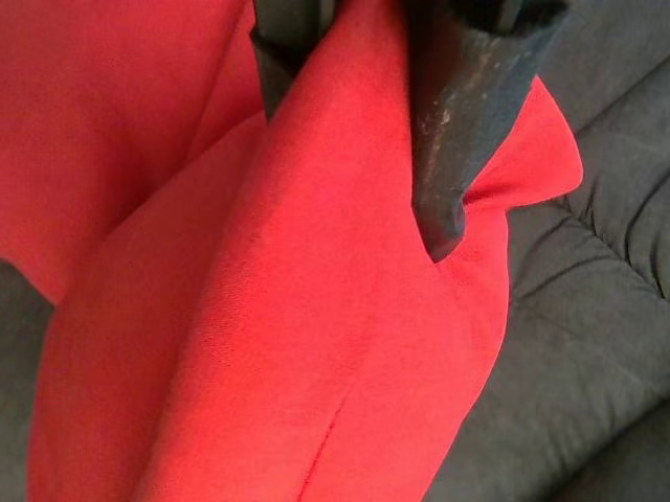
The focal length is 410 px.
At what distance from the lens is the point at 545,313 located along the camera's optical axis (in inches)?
20.31

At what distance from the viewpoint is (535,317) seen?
0.516 m

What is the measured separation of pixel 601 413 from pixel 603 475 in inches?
2.51

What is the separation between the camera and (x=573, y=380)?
47.9 centimetres

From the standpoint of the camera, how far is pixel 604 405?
46.6cm

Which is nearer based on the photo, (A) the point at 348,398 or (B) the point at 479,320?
(A) the point at 348,398

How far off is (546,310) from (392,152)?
1.747 ft

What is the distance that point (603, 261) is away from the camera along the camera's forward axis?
1.741 feet

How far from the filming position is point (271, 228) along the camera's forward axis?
5.5 cm

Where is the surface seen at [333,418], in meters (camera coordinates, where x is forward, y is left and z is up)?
(0.069, 0.001, -0.028)

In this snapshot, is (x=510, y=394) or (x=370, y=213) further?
(x=510, y=394)

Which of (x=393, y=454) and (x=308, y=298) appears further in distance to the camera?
(x=393, y=454)

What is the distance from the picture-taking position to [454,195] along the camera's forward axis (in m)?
0.066

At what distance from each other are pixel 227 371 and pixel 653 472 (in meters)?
0.536

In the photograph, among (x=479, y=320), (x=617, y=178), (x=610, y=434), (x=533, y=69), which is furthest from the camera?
(x=617, y=178)

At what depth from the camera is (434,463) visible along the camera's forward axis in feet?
0.350

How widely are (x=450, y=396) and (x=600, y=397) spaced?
0.479 metres

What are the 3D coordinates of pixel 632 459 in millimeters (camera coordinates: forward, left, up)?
(436, -316, -219)

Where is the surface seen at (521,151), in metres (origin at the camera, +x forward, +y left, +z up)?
(0.095, -0.043, 0.024)

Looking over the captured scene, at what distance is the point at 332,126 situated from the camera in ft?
0.175

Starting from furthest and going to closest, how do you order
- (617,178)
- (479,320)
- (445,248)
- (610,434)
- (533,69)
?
(617,178), (610,434), (479,320), (445,248), (533,69)

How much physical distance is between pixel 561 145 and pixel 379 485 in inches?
3.57

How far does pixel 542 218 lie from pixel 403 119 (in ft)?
1.925
